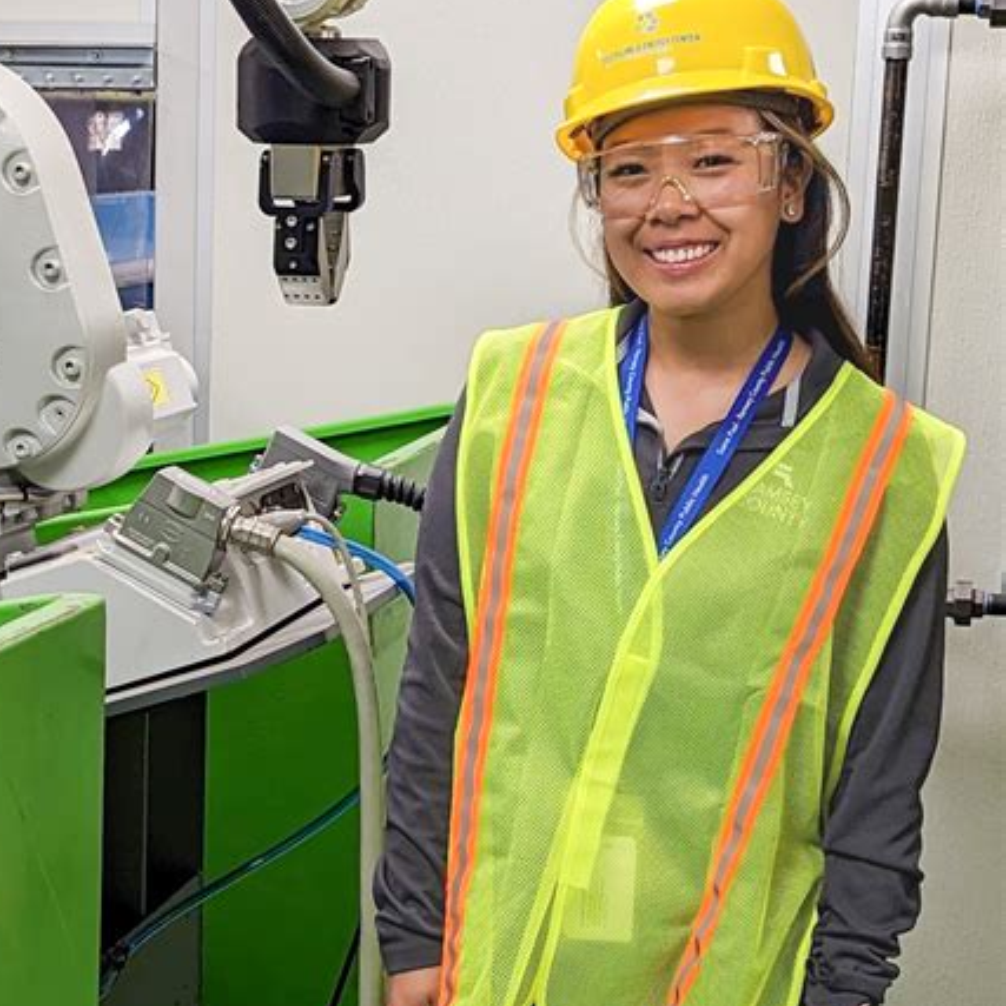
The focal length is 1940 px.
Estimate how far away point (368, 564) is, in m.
1.98
